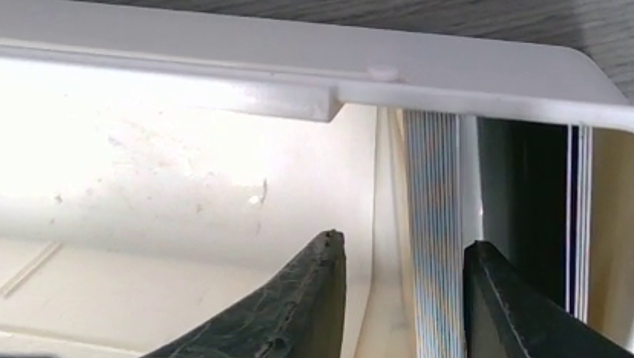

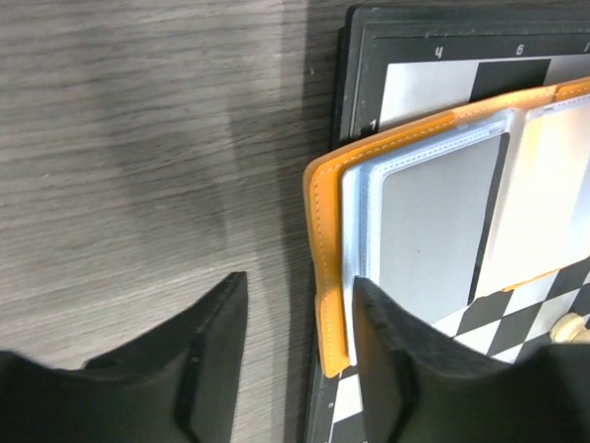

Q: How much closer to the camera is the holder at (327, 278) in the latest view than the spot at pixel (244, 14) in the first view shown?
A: 3.9 centimeters
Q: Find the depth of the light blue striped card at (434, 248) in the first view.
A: about 14.6 centimeters
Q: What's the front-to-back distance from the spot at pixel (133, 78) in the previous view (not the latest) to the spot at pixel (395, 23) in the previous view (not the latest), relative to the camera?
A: about 5.2 centimeters
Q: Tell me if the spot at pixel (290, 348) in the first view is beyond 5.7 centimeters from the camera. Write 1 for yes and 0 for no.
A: 1
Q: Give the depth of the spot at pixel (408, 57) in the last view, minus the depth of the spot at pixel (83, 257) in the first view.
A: -10.8 centimeters
